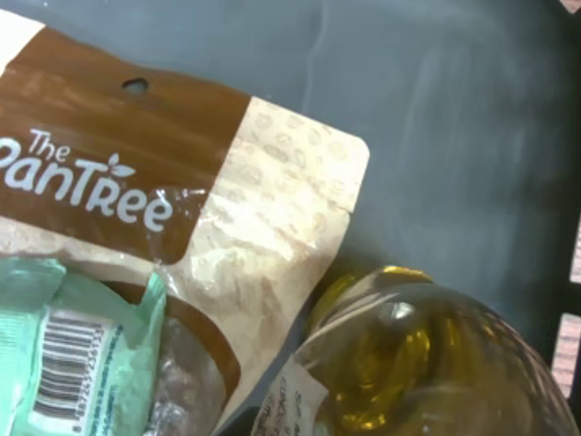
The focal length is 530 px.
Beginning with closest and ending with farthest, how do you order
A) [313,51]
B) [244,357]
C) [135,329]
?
[135,329] → [244,357] → [313,51]

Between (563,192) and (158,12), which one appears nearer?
(563,192)

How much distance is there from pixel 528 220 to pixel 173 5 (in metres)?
0.14

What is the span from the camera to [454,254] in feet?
0.58

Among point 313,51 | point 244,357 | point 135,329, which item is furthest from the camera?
point 313,51

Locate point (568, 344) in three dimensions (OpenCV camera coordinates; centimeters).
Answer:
(8.7, 4.0, 15.3)

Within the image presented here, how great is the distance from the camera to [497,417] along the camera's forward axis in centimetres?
6.8

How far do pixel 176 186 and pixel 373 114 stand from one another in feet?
0.23

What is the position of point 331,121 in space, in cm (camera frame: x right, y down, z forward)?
(1.4, -3.3, 18.1)

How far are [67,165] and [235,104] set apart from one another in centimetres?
5.1

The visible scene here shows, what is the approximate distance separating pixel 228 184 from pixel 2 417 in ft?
0.27

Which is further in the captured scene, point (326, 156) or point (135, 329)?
point (326, 156)

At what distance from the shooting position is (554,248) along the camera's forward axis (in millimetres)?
168

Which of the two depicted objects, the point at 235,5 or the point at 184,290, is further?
the point at 235,5

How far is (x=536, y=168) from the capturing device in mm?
174

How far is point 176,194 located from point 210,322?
38 mm

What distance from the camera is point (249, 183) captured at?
0.541 ft

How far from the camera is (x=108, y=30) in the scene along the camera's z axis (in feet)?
0.62

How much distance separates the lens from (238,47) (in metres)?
0.19

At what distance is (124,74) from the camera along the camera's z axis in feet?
0.58

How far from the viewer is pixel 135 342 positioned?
0.467ft

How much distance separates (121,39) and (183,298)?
90 mm

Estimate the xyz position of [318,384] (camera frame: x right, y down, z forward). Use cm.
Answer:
(0.4, 2.5, 7.9)
